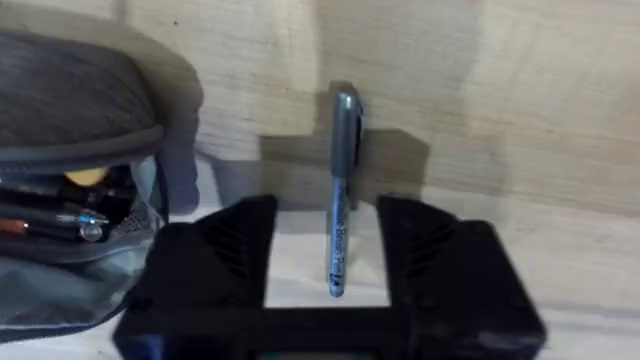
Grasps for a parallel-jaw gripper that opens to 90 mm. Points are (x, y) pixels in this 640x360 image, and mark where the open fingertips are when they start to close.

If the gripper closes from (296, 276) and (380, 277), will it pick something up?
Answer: No

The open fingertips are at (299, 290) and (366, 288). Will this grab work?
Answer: No

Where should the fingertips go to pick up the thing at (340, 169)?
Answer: [[313, 207], [369, 208]]

